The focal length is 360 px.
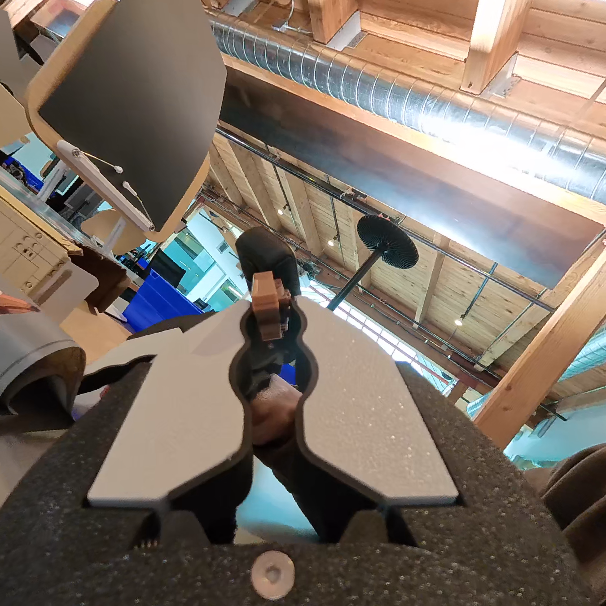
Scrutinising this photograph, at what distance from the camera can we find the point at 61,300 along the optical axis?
12.12 inches

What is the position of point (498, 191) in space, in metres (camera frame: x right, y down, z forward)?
(1.284, -0.720, 2.600)

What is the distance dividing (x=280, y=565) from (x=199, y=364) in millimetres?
53

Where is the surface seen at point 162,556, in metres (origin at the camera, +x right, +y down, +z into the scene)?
(-0.020, 0.036, 0.047)

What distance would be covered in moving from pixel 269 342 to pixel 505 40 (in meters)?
2.770

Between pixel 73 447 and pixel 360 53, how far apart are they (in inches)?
141.94

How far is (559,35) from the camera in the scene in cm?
231.0

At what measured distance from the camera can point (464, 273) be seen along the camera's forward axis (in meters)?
4.850

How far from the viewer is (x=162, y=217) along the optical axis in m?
0.720

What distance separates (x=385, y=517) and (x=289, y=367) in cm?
64.6

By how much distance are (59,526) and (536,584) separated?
73 millimetres

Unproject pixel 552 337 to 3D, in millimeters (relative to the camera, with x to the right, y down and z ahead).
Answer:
(1276, 198, 1970)

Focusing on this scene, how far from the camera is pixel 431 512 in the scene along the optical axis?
60 mm

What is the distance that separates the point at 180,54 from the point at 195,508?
798 mm

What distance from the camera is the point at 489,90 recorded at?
255.7 cm

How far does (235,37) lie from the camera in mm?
2958

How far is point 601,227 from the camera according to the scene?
2.378 meters

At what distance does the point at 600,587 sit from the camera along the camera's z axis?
256mm
